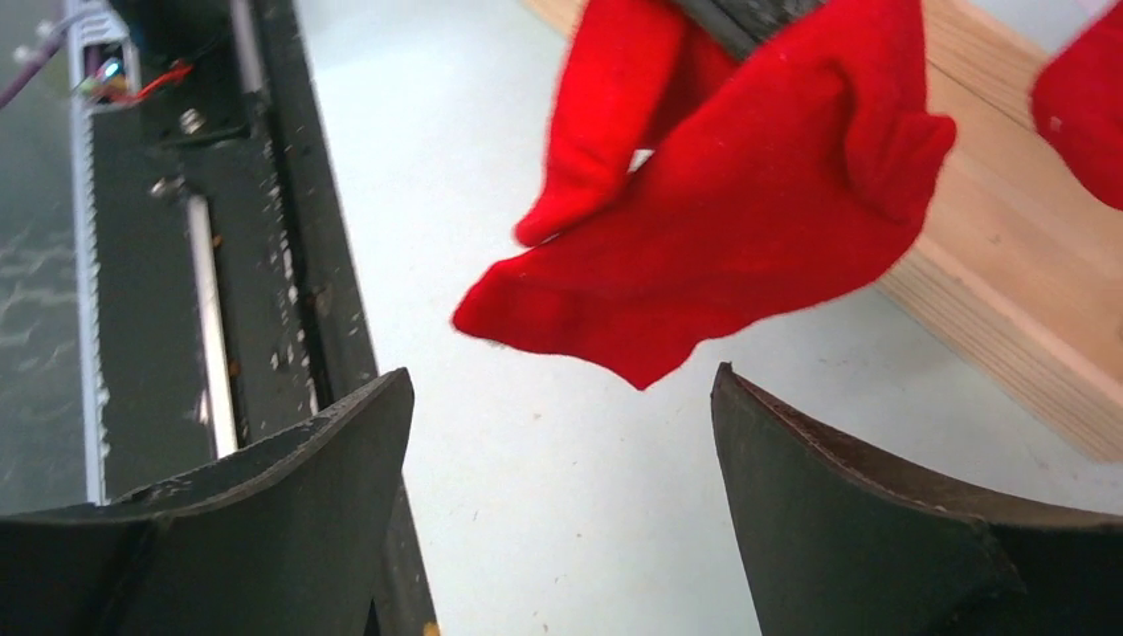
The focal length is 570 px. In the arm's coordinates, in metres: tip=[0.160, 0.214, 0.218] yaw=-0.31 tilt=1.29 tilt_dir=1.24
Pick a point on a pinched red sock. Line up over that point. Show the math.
Pinched red sock: pixel (641, 73)
Where the gripper would land: (560, 382)
Gap right in the picture ≈ 0.008 m
Gap up in the picture ≈ 0.033 m
Picture right, in the arm's axes = (cos(yaw), sin(yaw)) = (cos(-0.31), sin(-0.31)) = (0.952, -0.305)
Picture up, in the arm's axes = (-sin(yaw), cos(yaw)) = (0.305, 0.952)
Move = gap right × picture right + gap up × picture up = 0.008 × (0.952, -0.305) + 0.033 × (0.305, 0.952) = (0.018, 0.029) m
New position = tip + move = (0.160, 0.214) + (0.018, 0.029) = (0.178, 0.243) m
Length of the move = √(0.018² + 0.029²) = 0.034 m
Already lined up (within 0.02 m)? 0.034 ≥ 0.02, so no
